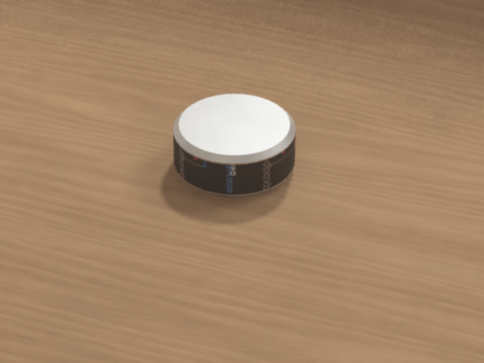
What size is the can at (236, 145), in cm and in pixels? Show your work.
Actual size ≈ 8.4 cm
Endpoints: (173, 145), (295, 145)
Size in the image = 295 − 173 = 122 px
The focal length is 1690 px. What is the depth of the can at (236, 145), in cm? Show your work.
Depth = focal length × actual size ÷ size in the image = 1690 × 8.4 ÷ 122 = 116.4 cm
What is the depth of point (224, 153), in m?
1.139
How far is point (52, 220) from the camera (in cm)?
113.5
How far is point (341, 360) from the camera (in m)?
1.020
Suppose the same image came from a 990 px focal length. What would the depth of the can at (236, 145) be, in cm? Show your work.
Depth = focal length × actual size ÷ size in the image = 990 × 8.4 ÷ 122 = 68.2 cm
